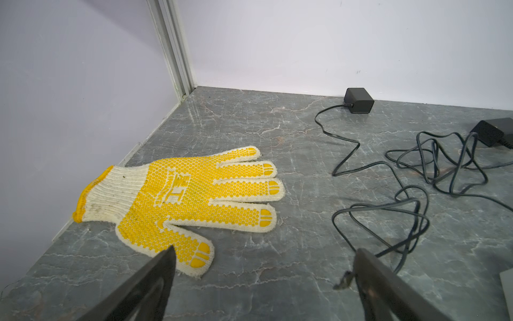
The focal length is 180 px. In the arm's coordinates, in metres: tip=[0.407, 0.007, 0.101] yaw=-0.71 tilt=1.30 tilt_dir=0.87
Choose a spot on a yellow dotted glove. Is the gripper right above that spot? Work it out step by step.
Yellow dotted glove: at (194, 200)
Where the gripper would land: (259, 304)
Offset right in the image ≈ -0.077 m
Offset up in the image ≈ 0.092 m
Image right, in the arm's axes = (cos(yaw), sin(yaw)) = (cos(-0.71), sin(-0.71)) = (0.758, -0.652)
Image up, in the arm's axes = (-sin(yaw), cos(yaw)) = (0.652, 0.758)
Move = offset right * image right + offset up * image up = -0.077 * (0.758, -0.652) + 0.092 * (0.652, 0.758) = (0.002, 0.120) m
Target = tip + move = (0.407, 0.007) + (0.002, 0.120) = (0.409, 0.127) m
Distance to move = sqrt(0.002^2 + 0.120^2) = 0.120 m
Lined up (within 0.02 m)? 0.120 >= 0.02, so no
